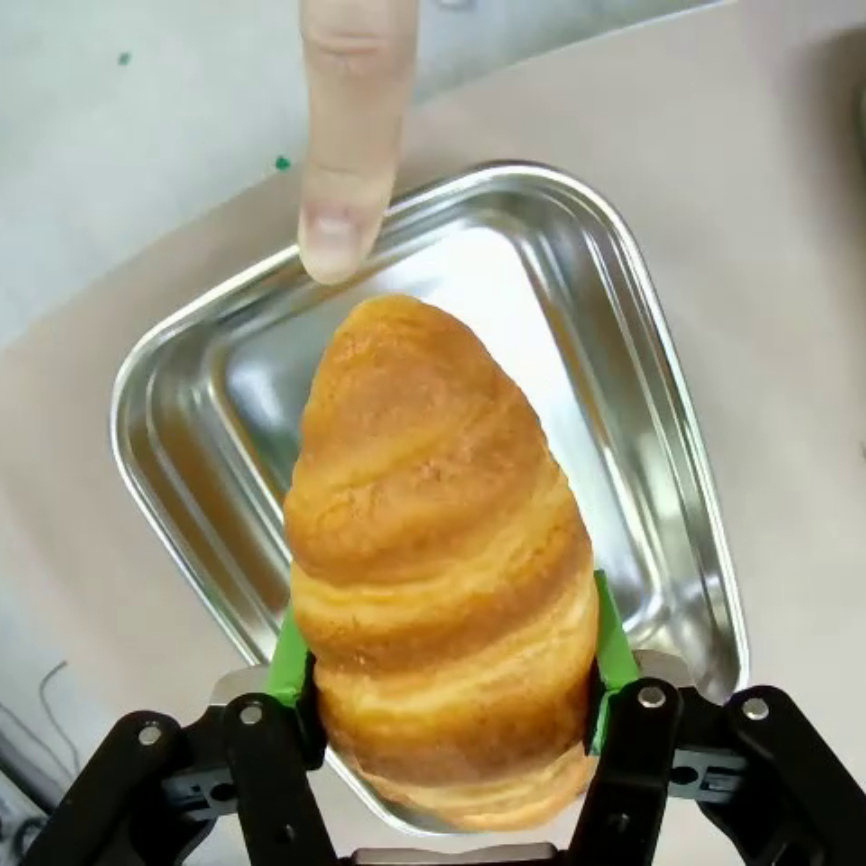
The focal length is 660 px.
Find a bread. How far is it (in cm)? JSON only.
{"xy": [441, 560], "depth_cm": 10.3}
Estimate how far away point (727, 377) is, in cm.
20.2
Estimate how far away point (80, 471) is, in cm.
20.1
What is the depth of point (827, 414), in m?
0.21
